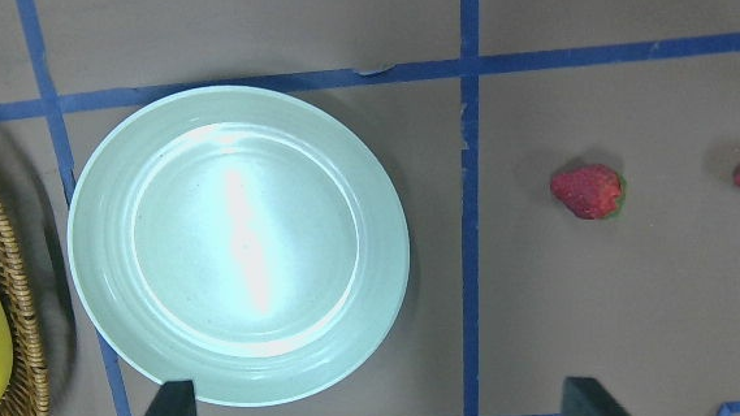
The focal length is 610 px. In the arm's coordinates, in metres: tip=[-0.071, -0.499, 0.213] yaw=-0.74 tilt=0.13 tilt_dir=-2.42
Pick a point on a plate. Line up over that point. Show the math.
Plate: pixel (238, 239)
Spot straight below the gripper: (365, 200)
Error right in the picture ≈ -0.077 m
Error up in the picture ≈ -0.026 m
Picture right, in the arm's axes = (cos(yaw), sin(yaw)) = (cos(-0.74), sin(-0.74)) = (0.738, -0.674)
Picture up, in the arm's axes = (-sin(yaw), cos(yaw)) = (0.674, 0.738)
Move = error right × picture right + error up × picture up = -0.077 × (0.738, -0.674) + (-0.026) × (0.674, 0.738) = (-0.074, 0.033) m
Target = tip + move = (-0.071, -0.499) + (-0.074, 0.033) = (-0.145, -0.466) m
Distance to move = √((-0.074)² + 0.033²) = 0.081 m
Lined up to begin with (within 0.02 m)? 0.081 ≥ 0.02, so no
